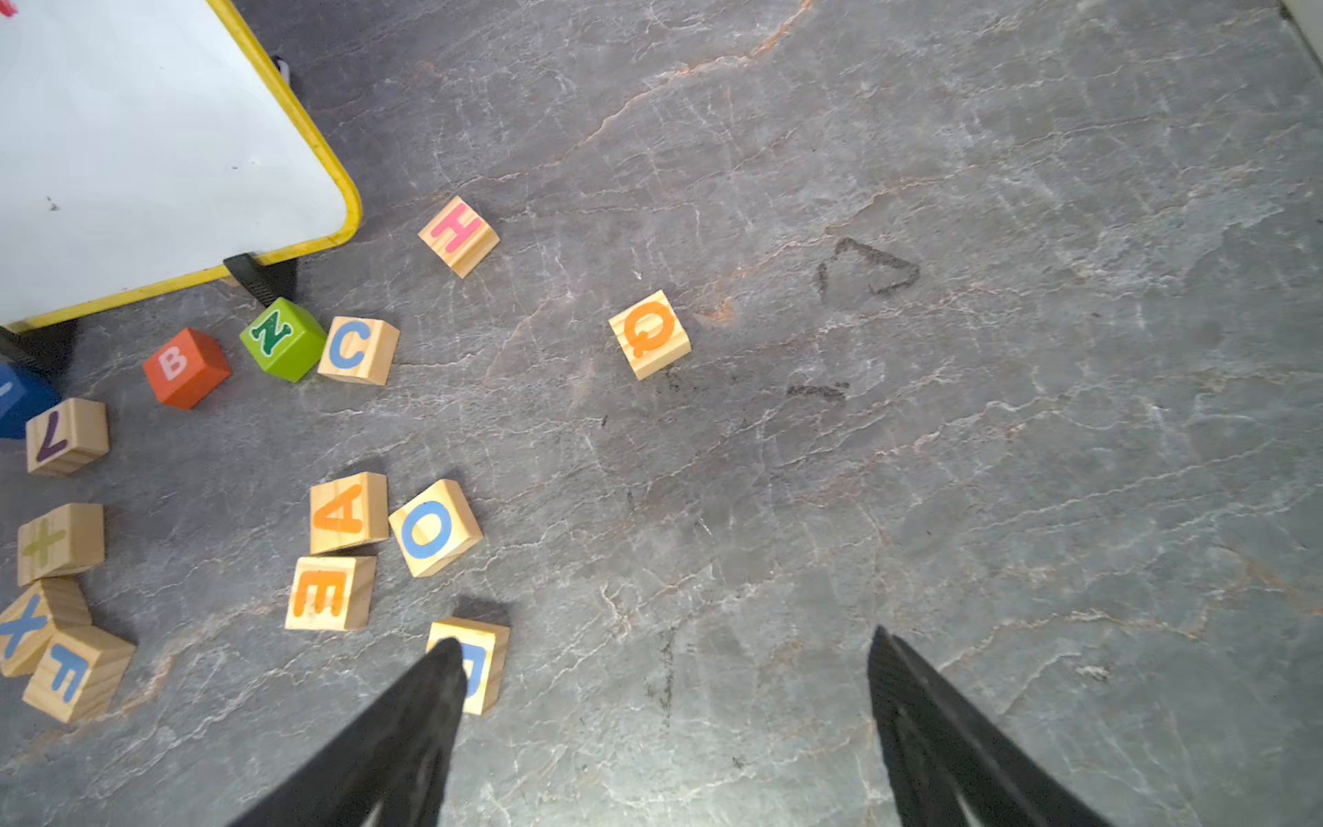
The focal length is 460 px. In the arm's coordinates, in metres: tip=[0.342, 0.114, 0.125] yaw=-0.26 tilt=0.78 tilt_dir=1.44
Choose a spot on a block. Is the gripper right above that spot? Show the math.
Block: at (434, 526)
Where the gripper would land: (700, 614)
Error right in the image ≈ -0.120 m
Error up in the image ≈ 0.033 m
Image right, in the arm's axes = (cos(yaw), sin(yaw)) = (cos(-0.26), sin(-0.26)) = (0.966, -0.257)
Image up, in the arm's axes = (-sin(yaw), cos(yaw)) = (0.257, 0.966)
Move = error right × image right + error up × image up = -0.120 × (0.966, -0.257) + 0.033 × (0.257, 0.966) = (-0.107, 0.063) m
Goal = tip + move = (0.342, 0.114) + (-0.107, 0.063) = (0.235, 0.177) m
Length of the move = √((-0.107)² + 0.063²) = 0.124 m
Lined up (within 0.02 m)? 0.124 ≥ 0.02, so no
